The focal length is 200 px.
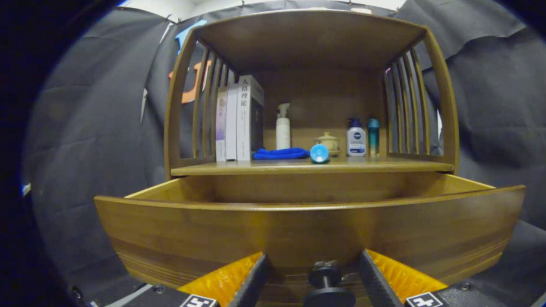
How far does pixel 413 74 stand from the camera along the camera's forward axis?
0.377m

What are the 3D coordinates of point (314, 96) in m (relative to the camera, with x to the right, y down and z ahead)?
(0.131, -0.222, 0.624)

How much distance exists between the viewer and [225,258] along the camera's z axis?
0.450 ft

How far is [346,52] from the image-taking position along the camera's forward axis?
1.577 ft

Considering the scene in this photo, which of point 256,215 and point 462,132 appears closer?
point 256,215

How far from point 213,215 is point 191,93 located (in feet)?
3.378

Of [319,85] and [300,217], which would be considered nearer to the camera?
[300,217]

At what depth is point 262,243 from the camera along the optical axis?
0.132 metres

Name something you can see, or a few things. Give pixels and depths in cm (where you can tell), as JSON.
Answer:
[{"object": "countertop stand upright books", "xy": [239, 119], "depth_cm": 50.4}, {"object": "white pump bottle", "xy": [283, 128], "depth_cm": 59.6}, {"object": "small lidded pot", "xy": [329, 142]}, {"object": "wooden drawer", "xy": [308, 233], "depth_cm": 12.6}, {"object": "teal bottle", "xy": [373, 135], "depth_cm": 57.1}, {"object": "black round knob", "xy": [328, 296], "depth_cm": 8.3}]

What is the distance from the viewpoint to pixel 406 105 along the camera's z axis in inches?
16.63

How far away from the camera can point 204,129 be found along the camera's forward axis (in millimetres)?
479

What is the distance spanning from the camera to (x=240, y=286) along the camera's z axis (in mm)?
86

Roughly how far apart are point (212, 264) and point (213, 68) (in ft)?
1.730

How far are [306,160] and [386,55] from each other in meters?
0.456

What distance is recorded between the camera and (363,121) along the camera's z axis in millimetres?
593

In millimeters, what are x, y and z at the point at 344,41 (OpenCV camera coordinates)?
(167, -363, 420)

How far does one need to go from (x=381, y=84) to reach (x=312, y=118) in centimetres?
29.2

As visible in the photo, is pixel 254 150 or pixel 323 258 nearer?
pixel 323 258
